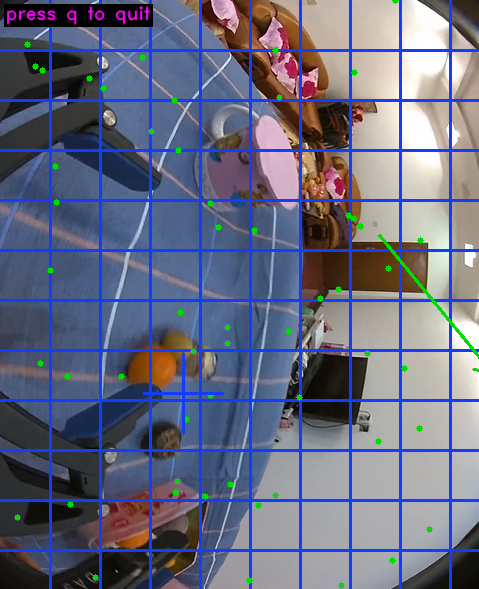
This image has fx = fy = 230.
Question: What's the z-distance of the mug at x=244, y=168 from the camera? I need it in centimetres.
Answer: 18.3

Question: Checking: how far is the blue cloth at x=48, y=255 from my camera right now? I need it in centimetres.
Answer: 10.4

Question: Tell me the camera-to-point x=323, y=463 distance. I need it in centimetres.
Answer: 105.0

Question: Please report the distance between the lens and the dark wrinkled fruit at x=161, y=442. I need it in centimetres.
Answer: 16.8

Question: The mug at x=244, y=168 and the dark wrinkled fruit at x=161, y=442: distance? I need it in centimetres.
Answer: 25.5

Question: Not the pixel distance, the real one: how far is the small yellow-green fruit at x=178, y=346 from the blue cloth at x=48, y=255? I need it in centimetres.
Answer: 11.9

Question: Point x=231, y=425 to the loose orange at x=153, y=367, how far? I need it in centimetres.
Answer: 14.6

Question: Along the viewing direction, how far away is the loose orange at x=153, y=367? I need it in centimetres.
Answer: 15.5

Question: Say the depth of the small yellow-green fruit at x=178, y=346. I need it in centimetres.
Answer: 17.9

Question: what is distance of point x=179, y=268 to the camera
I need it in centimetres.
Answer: 20.4

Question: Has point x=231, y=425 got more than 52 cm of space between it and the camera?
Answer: no

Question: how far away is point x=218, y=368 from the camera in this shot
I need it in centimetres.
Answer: 24.7

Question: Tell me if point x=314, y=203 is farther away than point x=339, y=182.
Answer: no

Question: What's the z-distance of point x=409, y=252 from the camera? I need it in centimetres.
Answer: 321.0

